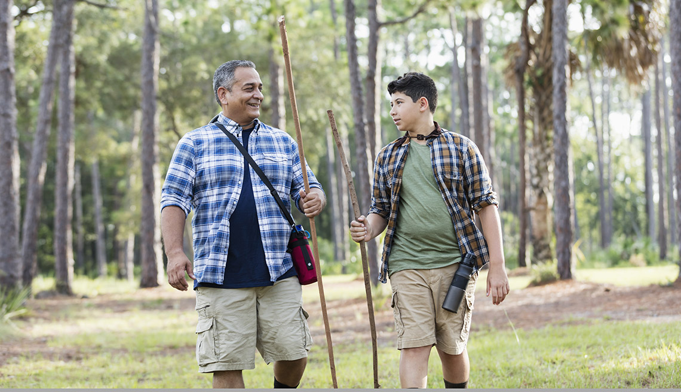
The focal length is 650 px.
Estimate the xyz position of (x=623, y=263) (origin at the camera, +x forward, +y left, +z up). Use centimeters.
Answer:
(2012, -879, -209)

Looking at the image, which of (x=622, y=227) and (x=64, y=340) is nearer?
(x=64, y=340)

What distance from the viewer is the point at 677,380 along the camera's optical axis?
4125mm

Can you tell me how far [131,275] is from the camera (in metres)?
28.0

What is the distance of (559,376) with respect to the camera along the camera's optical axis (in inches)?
191

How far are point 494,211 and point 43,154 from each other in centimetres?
1341

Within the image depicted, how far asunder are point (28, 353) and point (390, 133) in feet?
129

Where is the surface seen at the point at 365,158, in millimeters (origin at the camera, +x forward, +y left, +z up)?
(11156, -436, 637)

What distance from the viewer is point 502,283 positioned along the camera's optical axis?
345cm

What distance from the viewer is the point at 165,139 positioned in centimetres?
2692

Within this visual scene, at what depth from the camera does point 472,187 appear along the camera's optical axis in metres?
3.61

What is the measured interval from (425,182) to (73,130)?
15.0 meters

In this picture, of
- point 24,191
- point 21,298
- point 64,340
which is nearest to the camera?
point 64,340

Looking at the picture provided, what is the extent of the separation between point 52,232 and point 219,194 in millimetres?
43809

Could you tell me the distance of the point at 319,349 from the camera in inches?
303

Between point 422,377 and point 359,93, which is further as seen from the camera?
point 359,93

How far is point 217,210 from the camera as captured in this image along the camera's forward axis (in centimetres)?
346

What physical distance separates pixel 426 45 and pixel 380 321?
107 ft

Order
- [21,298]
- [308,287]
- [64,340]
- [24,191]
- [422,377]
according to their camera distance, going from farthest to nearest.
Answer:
[24,191] > [308,287] > [21,298] > [64,340] > [422,377]

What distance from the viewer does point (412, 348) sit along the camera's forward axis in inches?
137

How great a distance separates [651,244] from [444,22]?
14.5 m

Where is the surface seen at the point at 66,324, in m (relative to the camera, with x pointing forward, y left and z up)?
(10.38, 4.39, -2.05)

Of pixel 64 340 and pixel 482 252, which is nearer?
pixel 482 252
